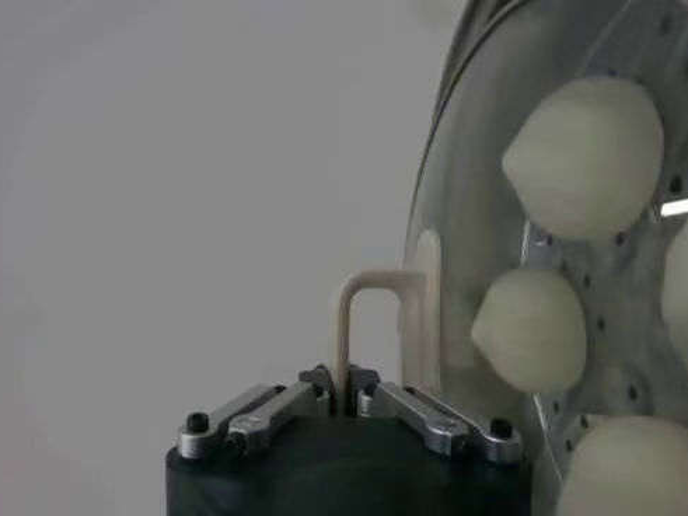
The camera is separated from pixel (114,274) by 17 inches.
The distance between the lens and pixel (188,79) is 19 inches.
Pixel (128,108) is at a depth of 18 inches.
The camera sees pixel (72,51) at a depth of 18 inches.
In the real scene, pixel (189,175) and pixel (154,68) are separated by 5 inches, point to point.
